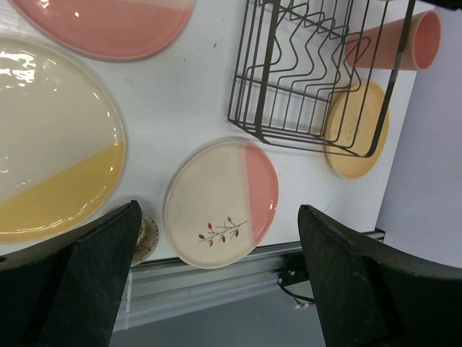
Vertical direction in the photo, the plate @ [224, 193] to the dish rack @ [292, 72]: up.
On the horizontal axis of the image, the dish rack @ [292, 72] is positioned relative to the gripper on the right.
